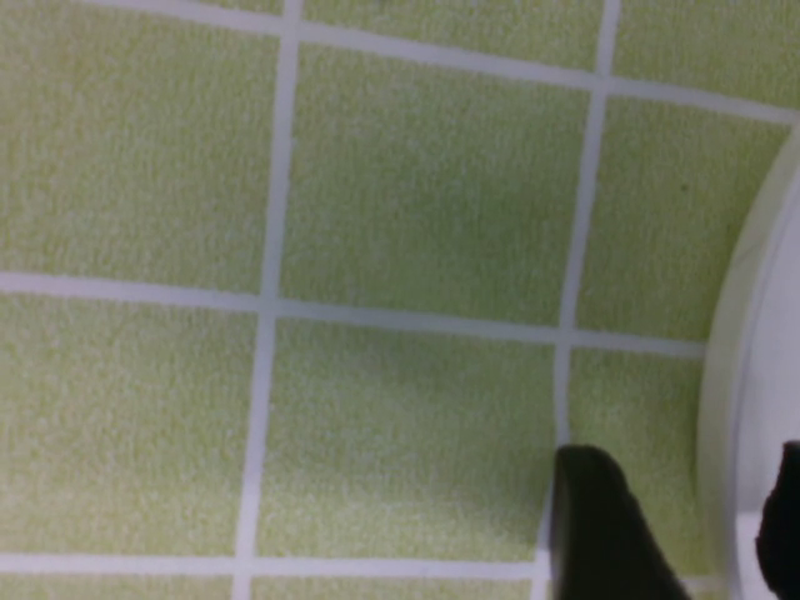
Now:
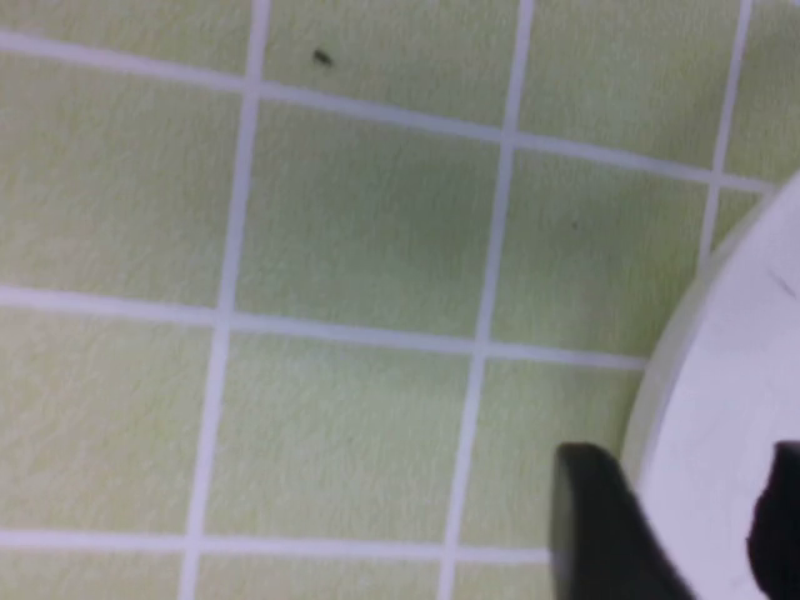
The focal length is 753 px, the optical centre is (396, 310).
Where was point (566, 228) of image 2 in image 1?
[672, 189]
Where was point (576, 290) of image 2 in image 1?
[684, 264]
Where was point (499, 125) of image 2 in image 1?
[589, 69]
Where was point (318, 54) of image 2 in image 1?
out of view
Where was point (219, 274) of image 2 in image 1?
[262, 253]
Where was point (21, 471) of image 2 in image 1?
[41, 486]
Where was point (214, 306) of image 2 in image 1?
[256, 291]
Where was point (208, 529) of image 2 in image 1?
[260, 550]
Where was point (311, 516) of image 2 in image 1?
[375, 535]
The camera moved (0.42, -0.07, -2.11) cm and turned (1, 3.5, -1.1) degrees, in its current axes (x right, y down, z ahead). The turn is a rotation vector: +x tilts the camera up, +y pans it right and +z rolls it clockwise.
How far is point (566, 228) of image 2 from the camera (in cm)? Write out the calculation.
Match in image 1: (672, 189)
Lens distortion: small
Corrected for the turn = (672, 189) rotated by (-1, -3.5, 1.1) degrees = (622, 210)
Disparity in x = 622 - 566 = 56 px
Pixels from centre = 622 - 396 = 226 px
Depth = (focal length * move right - pixels from centre * move ahead) / disparity = (753 * 0.42 - 226 * (-2.11)) / 56 = (316.26 - (-476.86)) / 56 = 793.12 / 56 = 14.2 cm
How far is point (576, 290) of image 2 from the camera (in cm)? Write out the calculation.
Match in image 1: (684, 264)
Lens distortion: small
Corrected for the turn = (684, 264) rotated by (-1, -3.5, 1.1) degrees = (633, 283)
Disparity in x = 633 - 576 = 57 px
Pixels from centre = 633 - 396 = 237 px
Depth = (focal length * move right - pixels from centre * move ahead) / disparity = (753 * 0.42 - 237 * (-2.11)) / 57 = (316.26 - (-500.07)) / 57 = 816.33 / 57 = 14.3 cm
